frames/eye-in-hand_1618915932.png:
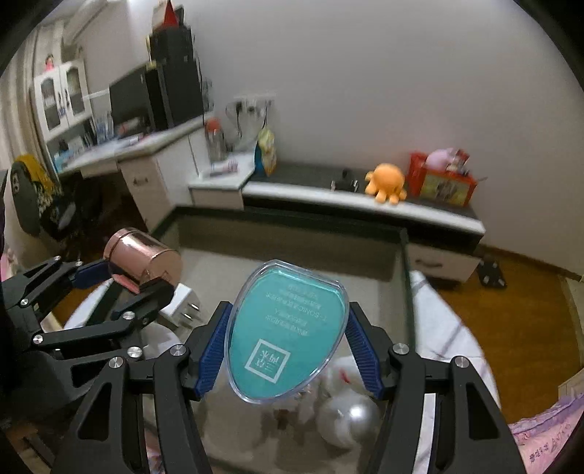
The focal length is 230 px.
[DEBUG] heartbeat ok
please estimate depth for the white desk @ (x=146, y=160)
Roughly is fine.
Estimated at 78 cm.
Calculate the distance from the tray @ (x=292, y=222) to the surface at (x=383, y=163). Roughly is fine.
It's about 105 cm.
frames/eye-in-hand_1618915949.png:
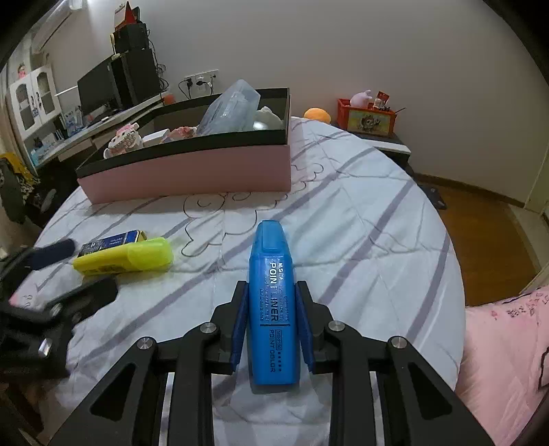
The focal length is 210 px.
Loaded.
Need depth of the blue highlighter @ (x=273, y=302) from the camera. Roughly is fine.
It's 10 cm away.
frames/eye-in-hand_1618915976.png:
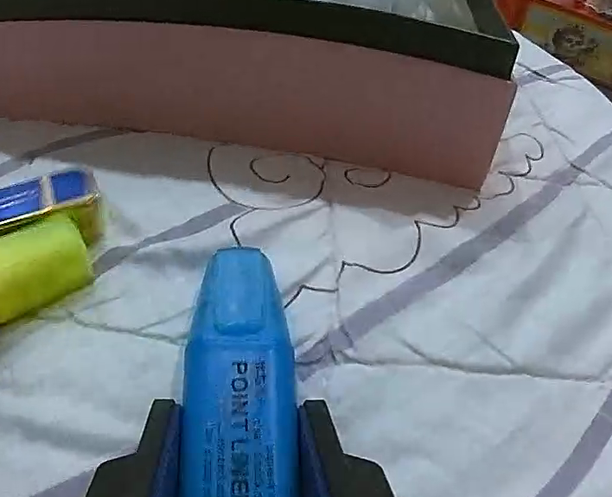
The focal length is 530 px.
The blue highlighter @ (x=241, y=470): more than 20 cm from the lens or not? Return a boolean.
False
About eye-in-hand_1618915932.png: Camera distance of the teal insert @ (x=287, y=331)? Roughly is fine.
10 cm.
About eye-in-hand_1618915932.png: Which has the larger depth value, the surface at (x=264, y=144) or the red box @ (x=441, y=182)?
The surface at (x=264, y=144).
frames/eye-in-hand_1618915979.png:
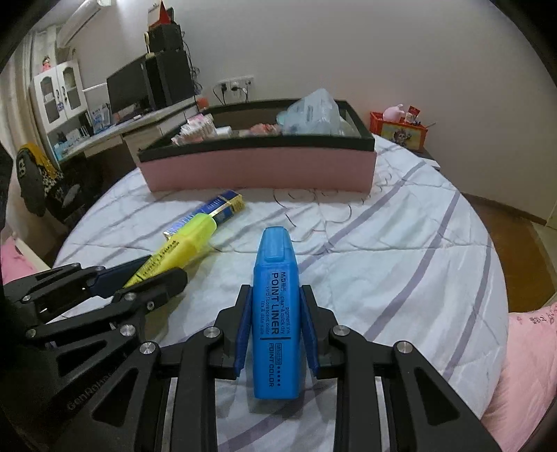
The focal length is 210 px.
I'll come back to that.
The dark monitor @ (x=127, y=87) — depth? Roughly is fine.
Depth: 99 cm.
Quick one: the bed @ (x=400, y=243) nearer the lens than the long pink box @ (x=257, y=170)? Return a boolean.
True
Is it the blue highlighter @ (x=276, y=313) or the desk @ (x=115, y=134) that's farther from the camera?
The desk lies farther out.
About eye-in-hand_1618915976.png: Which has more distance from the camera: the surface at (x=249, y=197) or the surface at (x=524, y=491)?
The surface at (x=249, y=197) is more distant.
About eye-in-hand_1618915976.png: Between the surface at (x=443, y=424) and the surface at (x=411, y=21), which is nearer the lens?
The surface at (x=443, y=424) is closer to the camera.
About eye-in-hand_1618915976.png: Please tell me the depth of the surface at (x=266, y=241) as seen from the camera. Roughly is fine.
Estimated at 16 cm.
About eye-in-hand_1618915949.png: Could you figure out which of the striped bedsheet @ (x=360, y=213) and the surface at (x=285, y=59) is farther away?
Probably the surface at (x=285, y=59).
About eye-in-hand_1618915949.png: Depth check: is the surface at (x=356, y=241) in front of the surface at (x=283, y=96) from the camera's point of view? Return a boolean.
True
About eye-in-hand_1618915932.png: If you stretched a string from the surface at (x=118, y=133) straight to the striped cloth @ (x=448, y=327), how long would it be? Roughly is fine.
Somewhere around 218 cm.
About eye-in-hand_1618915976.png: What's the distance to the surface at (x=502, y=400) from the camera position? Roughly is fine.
Roughly 13 cm from the viewpoint.
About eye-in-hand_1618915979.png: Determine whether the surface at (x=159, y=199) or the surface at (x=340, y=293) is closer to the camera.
The surface at (x=340, y=293), I think.
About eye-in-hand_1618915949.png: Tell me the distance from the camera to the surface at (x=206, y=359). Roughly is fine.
Looks like 6 cm.
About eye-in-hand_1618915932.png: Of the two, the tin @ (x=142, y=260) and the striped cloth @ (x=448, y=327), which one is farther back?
That's the striped cloth.
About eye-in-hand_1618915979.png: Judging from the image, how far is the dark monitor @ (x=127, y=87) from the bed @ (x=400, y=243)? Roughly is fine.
My estimate is 182 cm.
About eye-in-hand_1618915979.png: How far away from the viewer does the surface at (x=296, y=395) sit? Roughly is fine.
I'd say 8 cm.
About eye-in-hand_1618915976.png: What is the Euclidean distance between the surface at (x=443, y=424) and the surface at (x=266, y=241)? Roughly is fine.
7 cm or so.
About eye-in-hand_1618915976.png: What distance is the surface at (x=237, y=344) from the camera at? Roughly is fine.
It's roughly 11 cm from the lens.
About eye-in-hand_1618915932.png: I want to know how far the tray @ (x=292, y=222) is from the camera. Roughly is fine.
Its depth is about 24 cm.
